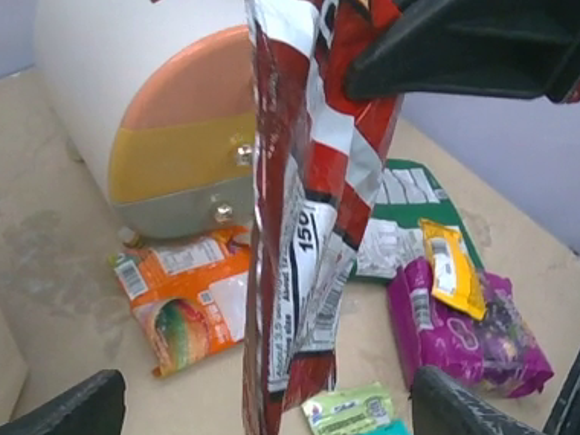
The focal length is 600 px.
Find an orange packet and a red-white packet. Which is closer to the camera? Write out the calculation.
Orange packet: pixel (185, 289), depth ≈ 54.6 cm
Red-white packet: pixel (316, 6), depth ≈ 13.8 cm
Compare the depths: 13.8 < 54.6
Answer: red-white packet
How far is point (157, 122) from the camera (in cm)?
44.6
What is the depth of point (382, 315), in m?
0.654
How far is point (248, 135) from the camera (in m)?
0.517
